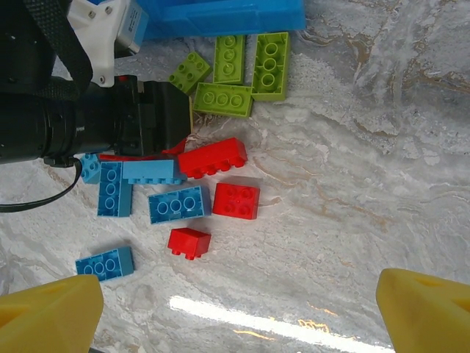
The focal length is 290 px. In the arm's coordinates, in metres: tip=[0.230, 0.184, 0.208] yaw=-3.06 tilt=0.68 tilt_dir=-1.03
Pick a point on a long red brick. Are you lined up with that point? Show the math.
Long red brick: at (213, 158)
Spot straight below the gripper: (307, 243)
Offset right in the image ≈ -0.082 m
Offset up in the image ≈ 0.084 m
Image right, in the arm's axes = (cos(yaw), sin(yaw)) = (cos(-3.06), sin(-3.06)) = (-0.997, -0.082)
Image up, in the arm's axes = (-sin(yaw), cos(yaw)) = (0.082, -0.997)
Move = offset right × image right + offset up × image up = -0.082 × (-0.997, -0.082) + 0.084 × (0.082, -0.997) = (0.089, -0.077) m
Target = tip + move = (0.230, 0.184) + (0.089, -0.077) = (0.319, 0.107) m
Length of the move = √(0.089² + (-0.077)²) = 0.118 m
Lined up (within 0.02 m)? 0.118 ≥ 0.02, so no
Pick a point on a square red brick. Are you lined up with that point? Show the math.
Square red brick: at (236, 199)
Spot straight below the gripper: (307, 243)
Offset right in the image ≈ -0.065 m
Offset up in the image ≈ 0.044 m
Image right, in the arm's axes = (cos(yaw), sin(yaw)) = (cos(-3.06), sin(-3.06)) = (-0.997, -0.082)
Image up, in the arm's axes = (-sin(yaw), cos(yaw)) = (0.082, -0.997)
Move = offset right × image right + offset up × image up = -0.065 × (-0.997, -0.082) + 0.044 × (0.082, -0.997) = (0.068, -0.039) m
Target = tip + move = (0.230, 0.184) + (0.068, -0.039) = (0.298, 0.145) m
Length of the move = √(0.068² + (-0.039)²) = 0.078 m
Lined up (within 0.02 m)? 0.078 ≥ 0.02, so no
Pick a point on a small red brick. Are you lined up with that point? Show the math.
Small red brick: at (189, 242)
Spot straight below the gripper: (307, 243)
Offset right in the image ≈ -0.110 m
Offset up in the image ≈ 0.003 m
Image right, in the arm's axes = (cos(yaw), sin(yaw)) = (cos(-3.06), sin(-3.06)) = (-0.997, -0.082)
Image up, in the arm's axes = (-sin(yaw), cos(yaw)) = (0.082, -0.997)
Move = offset right × image right + offset up × image up = -0.110 × (-0.997, -0.082) + 0.003 × (0.082, -0.997) = (0.110, 0.006) m
Target = tip + move = (0.230, 0.184) + (0.110, 0.006) = (0.340, 0.190) m
Length of the move = √(0.110² + 0.006²) = 0.110 m
Lined up (within 0.02 m)? 0.110 ≥ 0.02, so no
